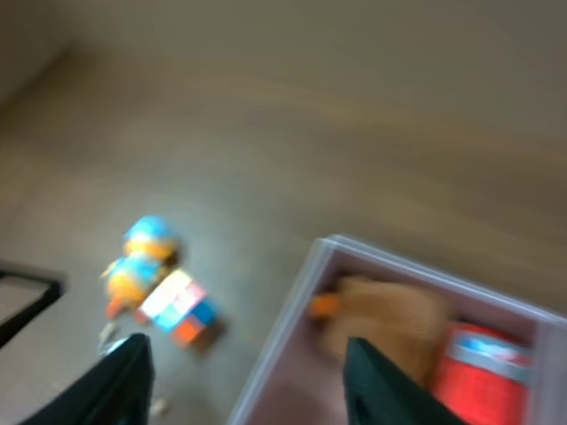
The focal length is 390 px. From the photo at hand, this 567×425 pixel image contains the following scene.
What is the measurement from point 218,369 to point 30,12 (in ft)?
2.59

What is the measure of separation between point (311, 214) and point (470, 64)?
256mm

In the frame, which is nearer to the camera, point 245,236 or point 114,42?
point 245,236

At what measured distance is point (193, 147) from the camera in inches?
23.30

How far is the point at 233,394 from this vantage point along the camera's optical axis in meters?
0.39

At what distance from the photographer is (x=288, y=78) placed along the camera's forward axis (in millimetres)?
626

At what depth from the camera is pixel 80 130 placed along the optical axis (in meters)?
0.65

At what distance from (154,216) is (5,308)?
0.737ft

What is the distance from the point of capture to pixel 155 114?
0.65 meters

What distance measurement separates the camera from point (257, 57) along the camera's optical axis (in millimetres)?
620

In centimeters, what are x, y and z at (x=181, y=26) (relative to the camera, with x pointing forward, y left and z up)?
(64.2, 17.2, 31.3)

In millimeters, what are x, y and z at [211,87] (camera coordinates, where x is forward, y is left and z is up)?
(664, 124, 214)

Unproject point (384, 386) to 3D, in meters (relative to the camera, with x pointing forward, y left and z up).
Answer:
(0.070, -0.017, -0.030)

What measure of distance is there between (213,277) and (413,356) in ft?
0.78

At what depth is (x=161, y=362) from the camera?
417 millimetres

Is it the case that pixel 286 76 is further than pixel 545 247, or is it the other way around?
pixel 286 76

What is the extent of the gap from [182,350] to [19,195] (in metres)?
0.39

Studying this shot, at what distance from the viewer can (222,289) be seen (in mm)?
456

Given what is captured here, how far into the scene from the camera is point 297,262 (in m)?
0.47

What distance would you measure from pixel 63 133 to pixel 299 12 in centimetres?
44.5

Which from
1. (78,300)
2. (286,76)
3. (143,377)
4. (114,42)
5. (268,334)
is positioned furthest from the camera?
(114,42)

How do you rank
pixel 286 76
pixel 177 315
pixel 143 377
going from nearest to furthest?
1. pixel 143 377
2. pixel 177 315
3. pixel 286 76

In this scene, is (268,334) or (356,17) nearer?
(268,334)
